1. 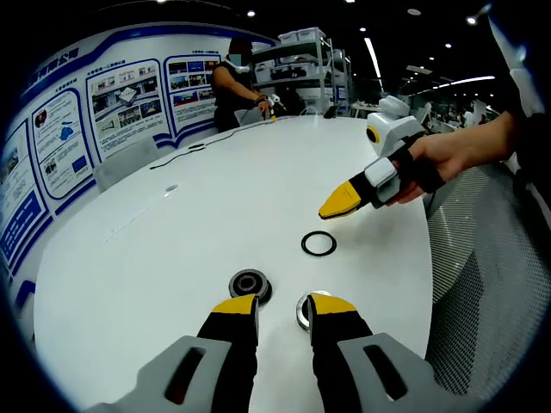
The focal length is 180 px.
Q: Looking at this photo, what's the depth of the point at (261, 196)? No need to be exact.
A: Estimated at 355 mm.
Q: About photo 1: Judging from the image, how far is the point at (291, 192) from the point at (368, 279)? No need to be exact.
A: Roughly 226 mm in a straight line.
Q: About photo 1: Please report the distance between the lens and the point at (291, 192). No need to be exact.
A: 359 mm.
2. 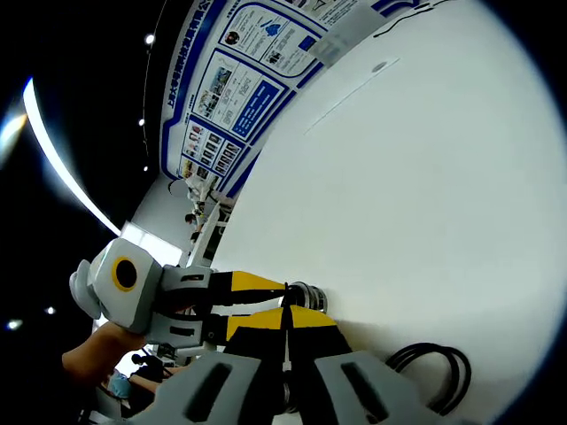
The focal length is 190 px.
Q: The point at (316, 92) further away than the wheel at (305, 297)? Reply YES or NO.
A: YES.
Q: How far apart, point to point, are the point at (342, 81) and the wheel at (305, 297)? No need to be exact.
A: ~507 mm
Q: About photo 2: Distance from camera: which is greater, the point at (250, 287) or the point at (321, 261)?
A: The point at (321, 261), I'd say.
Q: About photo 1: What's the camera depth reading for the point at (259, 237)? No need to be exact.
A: Estimated at 259 mm.
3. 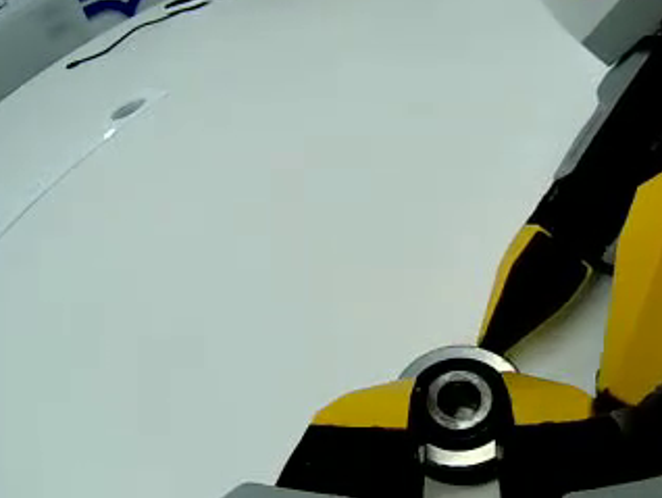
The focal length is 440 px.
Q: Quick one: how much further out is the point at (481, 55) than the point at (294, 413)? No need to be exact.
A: Depth difference is 166 mm.
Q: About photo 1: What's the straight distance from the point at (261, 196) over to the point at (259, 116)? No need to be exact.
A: About 1420 mm.
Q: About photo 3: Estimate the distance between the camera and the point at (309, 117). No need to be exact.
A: The depth is 301 mm.
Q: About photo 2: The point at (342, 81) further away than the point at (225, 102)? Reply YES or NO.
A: NO.
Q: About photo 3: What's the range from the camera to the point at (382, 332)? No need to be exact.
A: About 169 mm.
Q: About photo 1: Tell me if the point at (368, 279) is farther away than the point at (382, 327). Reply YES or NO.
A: YES.
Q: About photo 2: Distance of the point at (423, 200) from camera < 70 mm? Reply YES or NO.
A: NO.
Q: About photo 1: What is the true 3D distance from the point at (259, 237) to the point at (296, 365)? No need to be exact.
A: ~178 mm
